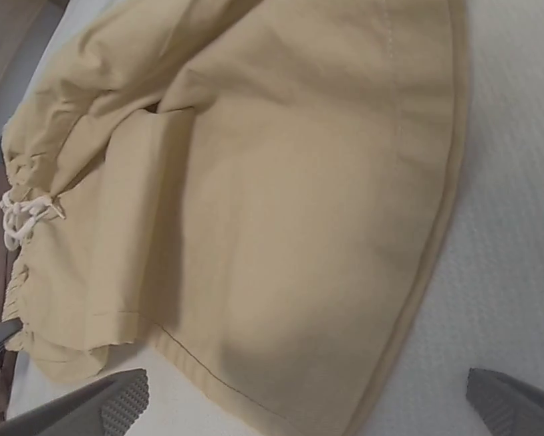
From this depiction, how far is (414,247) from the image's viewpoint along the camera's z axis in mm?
95

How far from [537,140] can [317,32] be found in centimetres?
8.0

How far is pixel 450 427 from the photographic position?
7.5 cm

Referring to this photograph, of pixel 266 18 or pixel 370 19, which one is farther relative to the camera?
pixel 266 18

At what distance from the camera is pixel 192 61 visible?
0.16 m

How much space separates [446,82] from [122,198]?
0.474 feet

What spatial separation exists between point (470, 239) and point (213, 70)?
0.433 feet

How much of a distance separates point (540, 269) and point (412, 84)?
0.215 ft

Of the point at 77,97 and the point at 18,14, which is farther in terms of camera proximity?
the point at 18,14

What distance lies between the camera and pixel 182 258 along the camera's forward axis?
16.1 cm

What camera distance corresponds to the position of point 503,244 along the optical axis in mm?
79

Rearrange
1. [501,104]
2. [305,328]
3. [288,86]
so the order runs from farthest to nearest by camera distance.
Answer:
[288,86] > [305,328] > [501,104]

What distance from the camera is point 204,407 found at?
0.13m

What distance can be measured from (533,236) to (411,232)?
3.4cm

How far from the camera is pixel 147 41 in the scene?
0.15 meters

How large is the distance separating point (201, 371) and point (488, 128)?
5.35 inches

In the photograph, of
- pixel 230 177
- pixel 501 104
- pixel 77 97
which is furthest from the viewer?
pixel 77 97

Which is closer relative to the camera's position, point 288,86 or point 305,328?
point 305,328

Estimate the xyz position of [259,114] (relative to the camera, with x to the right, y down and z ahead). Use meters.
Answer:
(-0.006, -0.048, 0.157)

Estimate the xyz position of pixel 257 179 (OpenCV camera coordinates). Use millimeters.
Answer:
(-6, -16, 145)

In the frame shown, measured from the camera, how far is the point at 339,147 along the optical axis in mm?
122

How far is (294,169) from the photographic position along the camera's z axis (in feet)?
0.44

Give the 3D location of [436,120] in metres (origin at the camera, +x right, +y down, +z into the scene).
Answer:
(0.051, -0.030, 0.098)
